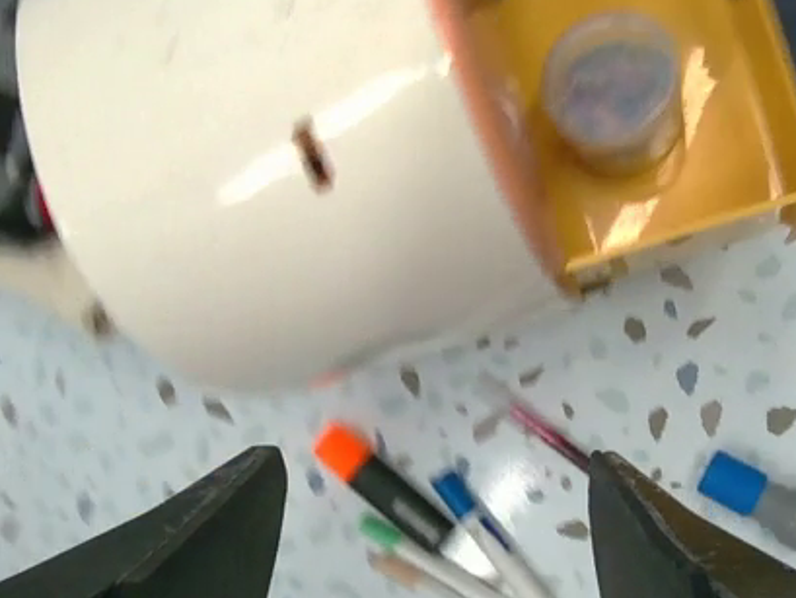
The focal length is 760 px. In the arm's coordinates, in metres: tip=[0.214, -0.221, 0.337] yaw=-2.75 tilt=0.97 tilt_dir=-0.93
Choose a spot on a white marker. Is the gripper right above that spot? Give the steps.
White marker: pixel (452, 489)
Going straight down, the gripper lands at: (635, 414)
Gap right in the image ≈ -0.110 m
Gap up in the image ≈ -0.047 m
Image right, in the arm's axes = (cos(yaw), sin(yaw)) = (cos(-2.75), sin(-2.75)) = (-0.924, -0.382)
Image up, in the arm's axes = (-sin(yaw), cos(yaw)) = (0.382, -0.924)
Move = gap right × image right + gap up × image up = -0.110 × (-0.924, -0.382) + (-0.047) × (0.382, -0.924) = (0.084, 0.085) m
New position = tip + move = (0.214, -0.221) + (0.084, 0.085) = (0.298, -0.136) m
Length of the move = √(0.084² + 0.085²) = 0.120 m
Lined up (within 0.02 m)? 0.120 ≥ 0.02, so no
